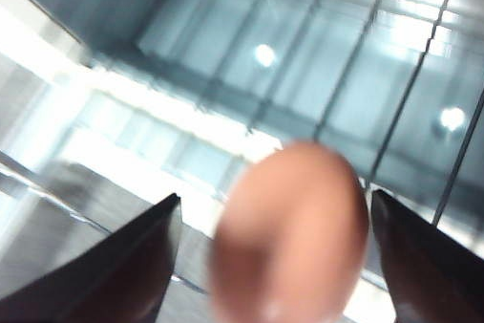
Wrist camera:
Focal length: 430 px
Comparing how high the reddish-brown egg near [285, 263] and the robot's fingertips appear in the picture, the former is lower.
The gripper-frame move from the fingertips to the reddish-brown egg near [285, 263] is 0.00 m to the right, 0.00 m down and 0.02 m back.
